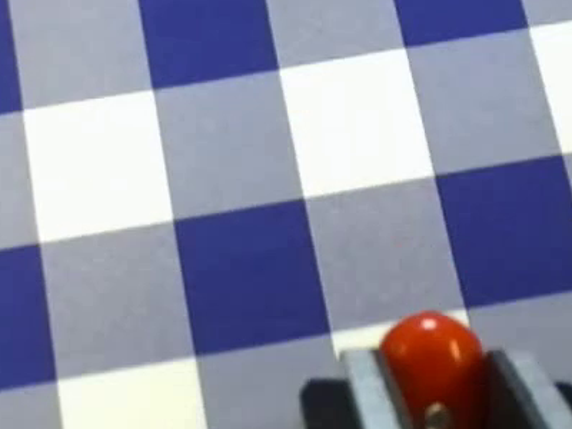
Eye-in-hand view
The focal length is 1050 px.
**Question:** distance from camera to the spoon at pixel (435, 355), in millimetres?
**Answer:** Maybe 162 millimetres.

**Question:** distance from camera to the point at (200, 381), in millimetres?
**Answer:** Maybe 305 millimetres.

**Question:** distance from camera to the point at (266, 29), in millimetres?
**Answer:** Maybe 343 millimetres.

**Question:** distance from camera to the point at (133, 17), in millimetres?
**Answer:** Maybe 344 millimetres.

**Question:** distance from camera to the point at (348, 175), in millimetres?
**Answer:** Maybe 327 millimetres.

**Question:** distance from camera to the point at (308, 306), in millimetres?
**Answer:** Maybe 313 millimetres.

